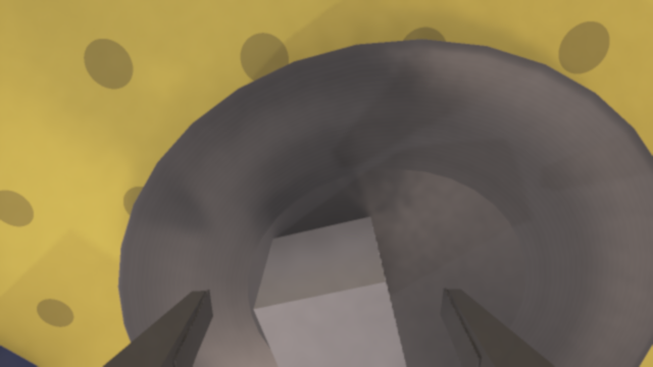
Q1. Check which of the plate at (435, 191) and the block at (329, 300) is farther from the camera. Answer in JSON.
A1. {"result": "plate"}

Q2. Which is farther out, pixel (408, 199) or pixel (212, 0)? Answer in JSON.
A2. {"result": "pixel (408, 199)"}

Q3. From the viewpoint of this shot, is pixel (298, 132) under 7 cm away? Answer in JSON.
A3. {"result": false}

